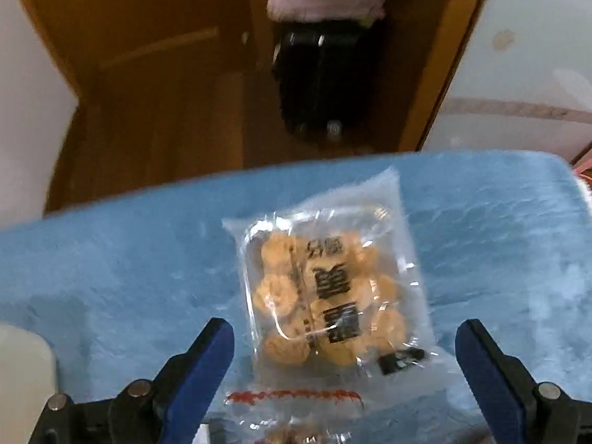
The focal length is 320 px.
Q1. If the robot turned its wrist camera as little as possible so that the blue fluffy cloth seen at (121, 281) ended up dead centre, would it turn left or right?
A. right
B. left
A1. B.

Q2. If the blue fluffy cloth seen at (121, 281) were knocked straight sideways toward the farther of the photo's left and right edges, which edge would it head for, right or left?
A. left
B. right
A2. B.

